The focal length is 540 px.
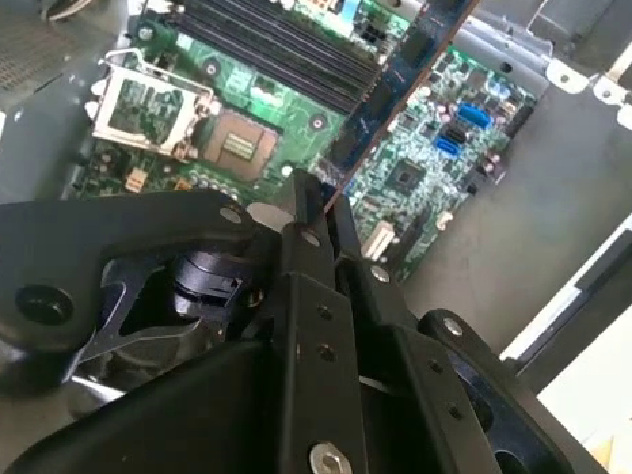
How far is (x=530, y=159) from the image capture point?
334 mm

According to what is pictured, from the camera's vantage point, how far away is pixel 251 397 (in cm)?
7.8

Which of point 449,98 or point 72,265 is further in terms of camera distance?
point 449,98

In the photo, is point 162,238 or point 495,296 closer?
point 162,238

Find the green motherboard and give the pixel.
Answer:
[431, 156]

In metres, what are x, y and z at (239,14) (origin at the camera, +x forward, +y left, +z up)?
(0.305, 0.045, 0.129)

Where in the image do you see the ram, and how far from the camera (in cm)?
(418,52), 13.9 cm

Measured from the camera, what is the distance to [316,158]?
1.179ft

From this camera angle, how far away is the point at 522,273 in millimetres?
303

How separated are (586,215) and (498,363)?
195 mm

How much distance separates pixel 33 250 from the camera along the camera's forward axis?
7.5 centimetres

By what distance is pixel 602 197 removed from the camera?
0.888ft

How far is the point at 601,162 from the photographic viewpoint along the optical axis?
28.1cm

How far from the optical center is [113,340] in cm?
8.9

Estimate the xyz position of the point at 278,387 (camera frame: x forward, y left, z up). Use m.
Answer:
(0.074, 0.005, -0.021)

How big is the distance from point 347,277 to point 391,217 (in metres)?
0.264

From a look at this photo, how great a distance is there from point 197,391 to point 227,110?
0.285 m

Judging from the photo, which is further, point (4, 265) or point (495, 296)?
point (495, 296)

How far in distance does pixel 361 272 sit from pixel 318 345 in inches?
1.77
